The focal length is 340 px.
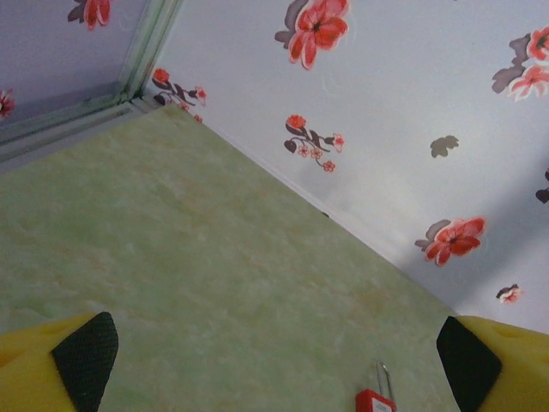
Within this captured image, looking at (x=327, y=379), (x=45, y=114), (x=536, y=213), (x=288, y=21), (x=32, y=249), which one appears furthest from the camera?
(x=536, y=213)

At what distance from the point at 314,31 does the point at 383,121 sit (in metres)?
0.171

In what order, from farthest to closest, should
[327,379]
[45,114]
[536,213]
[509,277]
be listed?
[509,277], [536,213], [45,114], [327,379]

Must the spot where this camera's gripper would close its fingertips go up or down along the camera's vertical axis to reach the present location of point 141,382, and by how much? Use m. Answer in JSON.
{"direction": "down", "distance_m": 0.107}

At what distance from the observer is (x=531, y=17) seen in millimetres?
428

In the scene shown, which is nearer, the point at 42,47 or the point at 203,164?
the point at 42,47

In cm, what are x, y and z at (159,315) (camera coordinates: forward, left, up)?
(30.5, 10.5, -10.0)

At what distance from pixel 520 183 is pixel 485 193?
0.165 feet

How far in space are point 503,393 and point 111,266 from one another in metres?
0.314

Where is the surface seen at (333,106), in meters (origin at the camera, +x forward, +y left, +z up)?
(0.536, -0.093, 0.157)

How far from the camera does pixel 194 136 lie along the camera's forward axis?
1.809 feet

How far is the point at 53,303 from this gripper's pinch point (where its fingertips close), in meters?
0.246

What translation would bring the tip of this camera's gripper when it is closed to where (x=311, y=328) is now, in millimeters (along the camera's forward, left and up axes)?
(309, -44, -117)

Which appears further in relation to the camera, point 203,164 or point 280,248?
point 203,164

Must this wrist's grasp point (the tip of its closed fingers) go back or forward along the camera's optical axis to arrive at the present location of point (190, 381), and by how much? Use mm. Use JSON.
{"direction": "forward", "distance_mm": 186}

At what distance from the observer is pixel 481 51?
45.6 cm

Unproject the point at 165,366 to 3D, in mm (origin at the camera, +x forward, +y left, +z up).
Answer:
(277, 90, -134)

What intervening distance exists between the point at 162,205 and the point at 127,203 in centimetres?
4.2

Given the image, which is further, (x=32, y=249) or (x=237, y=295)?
(x=237, y=295)

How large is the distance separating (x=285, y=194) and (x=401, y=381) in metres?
0.327

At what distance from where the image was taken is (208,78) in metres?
0.560

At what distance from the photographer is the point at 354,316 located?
46.9 cm

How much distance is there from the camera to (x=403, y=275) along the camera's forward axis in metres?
0.635

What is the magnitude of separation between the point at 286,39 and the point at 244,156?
202mm

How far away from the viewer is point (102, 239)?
325 millimetres

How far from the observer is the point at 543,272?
58.3 cm

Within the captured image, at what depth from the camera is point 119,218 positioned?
1.162ft
